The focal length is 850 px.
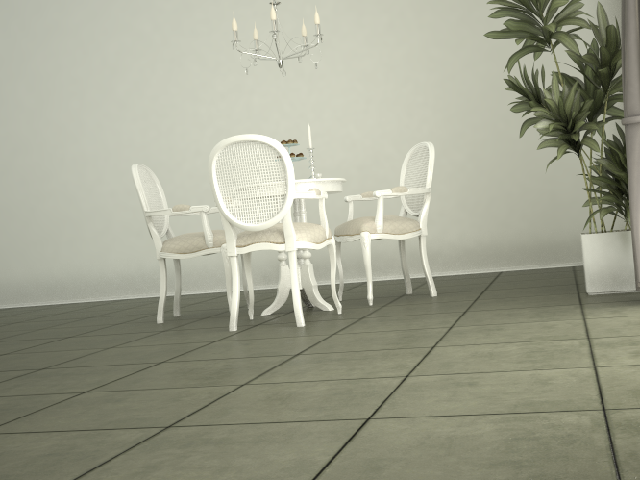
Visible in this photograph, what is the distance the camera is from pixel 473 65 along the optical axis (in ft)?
24.5

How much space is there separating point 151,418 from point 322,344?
135 centimetres

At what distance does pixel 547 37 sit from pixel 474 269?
3045 millimetres

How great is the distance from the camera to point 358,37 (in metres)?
7.74

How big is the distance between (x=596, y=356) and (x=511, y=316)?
1.30 metres

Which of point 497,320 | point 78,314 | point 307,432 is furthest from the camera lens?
point 78,314

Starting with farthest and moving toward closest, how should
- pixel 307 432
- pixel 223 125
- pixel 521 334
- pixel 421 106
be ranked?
pixel 223 125 → pixel 421 106 → pixel 521 334 → pixel 307 432

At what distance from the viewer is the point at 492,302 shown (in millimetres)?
4950

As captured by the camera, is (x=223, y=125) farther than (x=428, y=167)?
Yes

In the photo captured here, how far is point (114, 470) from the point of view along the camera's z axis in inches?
80.9

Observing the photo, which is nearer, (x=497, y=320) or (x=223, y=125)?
(x=497, y=320)

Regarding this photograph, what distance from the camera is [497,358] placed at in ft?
10.00

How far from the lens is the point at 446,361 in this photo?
3095mm

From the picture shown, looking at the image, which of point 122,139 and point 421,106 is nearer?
point 421,106

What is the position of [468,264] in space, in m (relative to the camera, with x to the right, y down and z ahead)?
(1.33, 0.22, 7.54)

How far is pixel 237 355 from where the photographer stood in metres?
3.78

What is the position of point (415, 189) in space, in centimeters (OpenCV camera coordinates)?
(63, -34, 558)

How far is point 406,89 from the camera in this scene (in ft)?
25.1

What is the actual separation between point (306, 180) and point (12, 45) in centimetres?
491

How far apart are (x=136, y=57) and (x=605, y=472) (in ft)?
24.5

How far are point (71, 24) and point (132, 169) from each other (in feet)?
11.7

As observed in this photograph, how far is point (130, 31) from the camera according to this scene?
8370 mm

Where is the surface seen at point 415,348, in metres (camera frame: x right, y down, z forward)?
(0.39, 0.44, 3.47)
